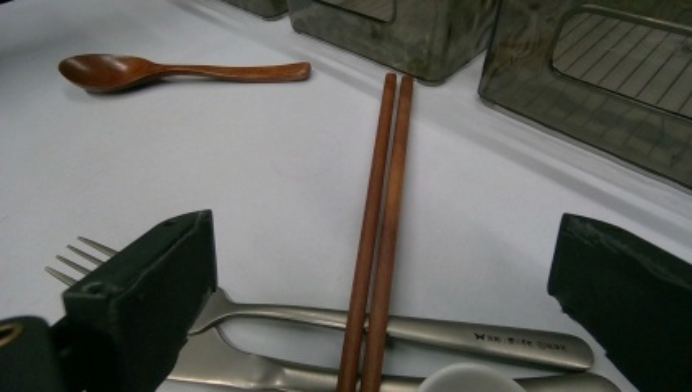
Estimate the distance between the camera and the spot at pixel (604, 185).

Approximately 163 mm.

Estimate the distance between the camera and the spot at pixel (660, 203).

Approximately 154 mm.

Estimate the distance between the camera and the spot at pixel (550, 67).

Approximately 169 mm.

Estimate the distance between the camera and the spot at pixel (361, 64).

Approximately 250 mm.

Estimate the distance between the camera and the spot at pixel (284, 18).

Approximately 316 mm.

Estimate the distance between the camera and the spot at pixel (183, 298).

Approximately 71 mm.

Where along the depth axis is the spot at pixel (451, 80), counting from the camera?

Approximately 228 mm.

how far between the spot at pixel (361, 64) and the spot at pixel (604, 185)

Approximately 165 mm.

